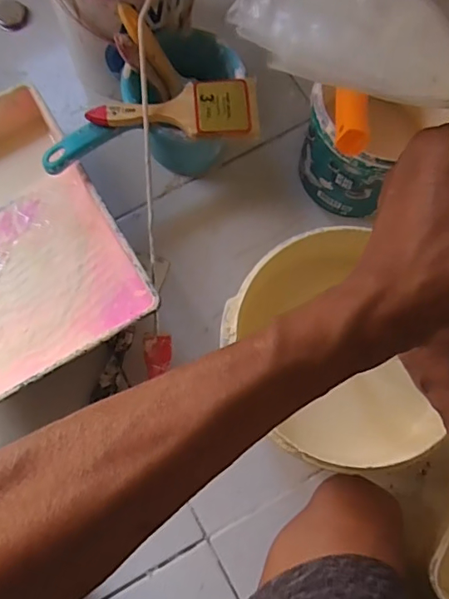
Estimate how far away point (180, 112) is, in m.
0.55
